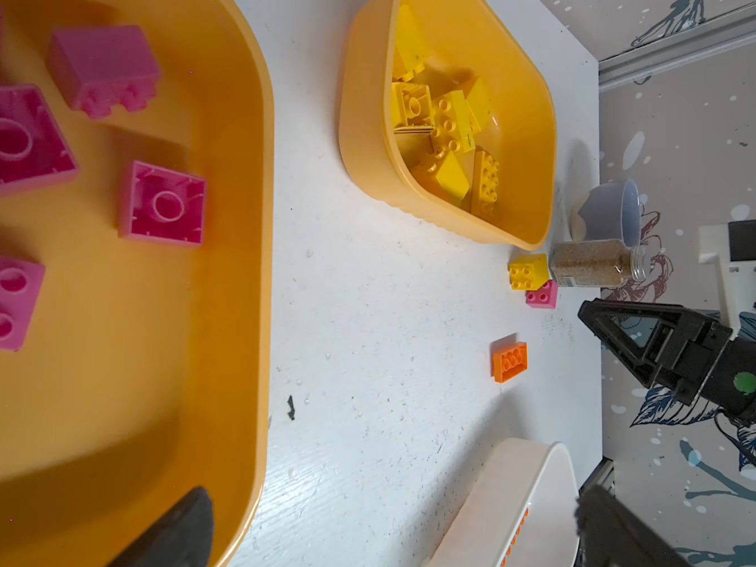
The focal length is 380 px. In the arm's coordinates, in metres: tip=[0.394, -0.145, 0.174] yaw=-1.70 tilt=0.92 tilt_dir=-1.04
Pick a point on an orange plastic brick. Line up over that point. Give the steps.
Orange plastic brick: at (510, 359)
Where the gripper would land: (182, 400)
Error right in the image ≈ 0.346 m
Error up in the image ≈ -0.015 m (as if seen from straight overhead; perspective puts the point's pixel above the landing spot)
Image right, in the arm's axes = (cos(yaw), sin(yaw)) = (cos(-1.70), sin(-1.70)) = (-0.129, -0.992)
Image up, in the arm's axes = (-sin(yaw), cos(yaw)) = (0.992, -0.129)
Move = error right × image right + error up × image up = 0.346 × (-0.129, -0.992) + (-0.015) × (0.992, -0.129) = (-0.060, -0.341) m
Goal = tip + move = (0.394, -0.145) + (-0.060, -0.341) = (0.334, -0.486) m
Distance to move = √((-0.060)² + (-0.341)²) = 0.346 m
Already lined up (within 0.02 m)? 0.346 ≥ 0.02, so no
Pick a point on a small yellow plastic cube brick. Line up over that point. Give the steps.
Small yellow plastic cube brick: at (450, 135)
Where the gripper would land: (182, 400)
Error right in the image ≈ 0.202 m
Error up in the image ≈ 0.185 m
Image right, in the arm's axes = (cos(yaw), sin(yaw)) = (cos(-1.70), sin(-1.70)) = (-0.129, -0.992)
Image up, in the arm's axes = (-sin(yaw), cos(yaw)) = (0.992, -0.129)
Move = error right × image right + error up × image up = 0.202 × (-0.129, -0.992) + 0.185 × (0.992, -0.129) = (0.157, -0.224) m
Goal = tip + move = (0.394, -0.145) + (0.157, -0.224) = (0.551, -0.369) m
Distance to move = √(0.157² + (-0.224)²) = 0.274 m
Already lined up (within 0.02 m)? 0.274 ≥ 0.02, so no
